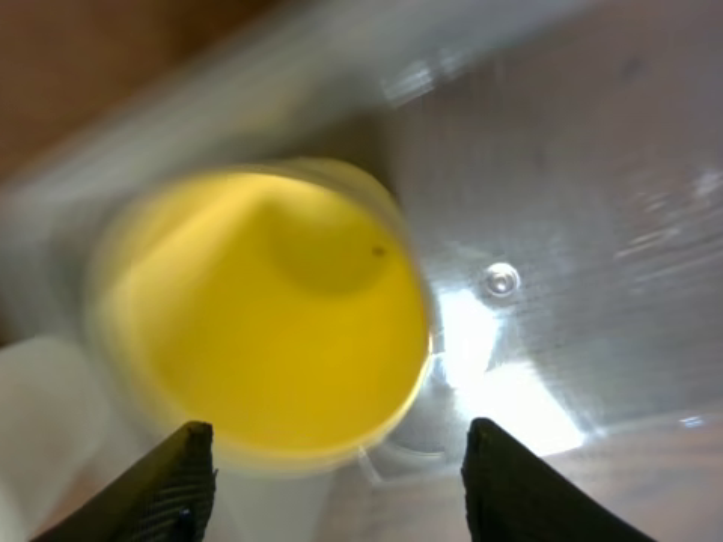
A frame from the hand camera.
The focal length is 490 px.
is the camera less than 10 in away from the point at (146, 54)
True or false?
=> true
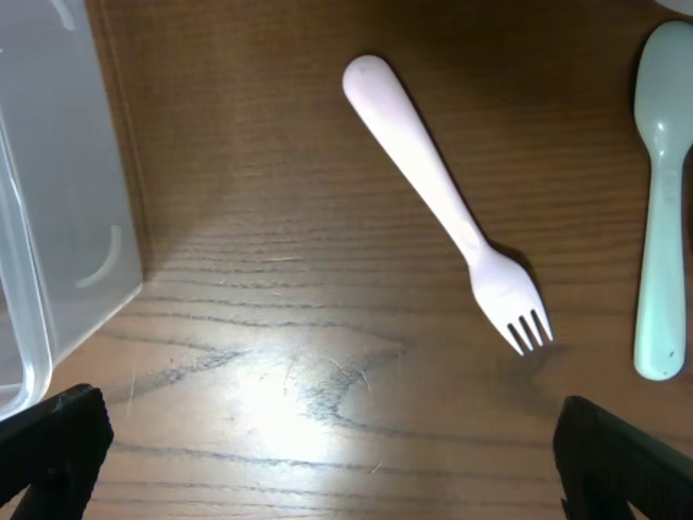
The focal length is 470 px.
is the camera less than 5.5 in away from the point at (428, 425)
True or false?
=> false
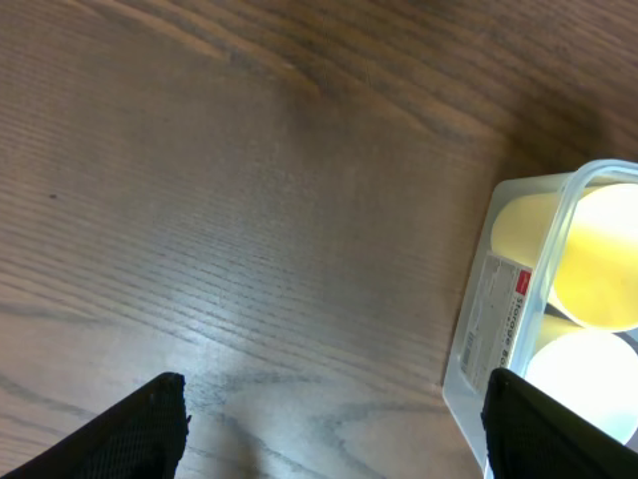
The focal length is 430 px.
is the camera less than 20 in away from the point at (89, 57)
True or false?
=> true
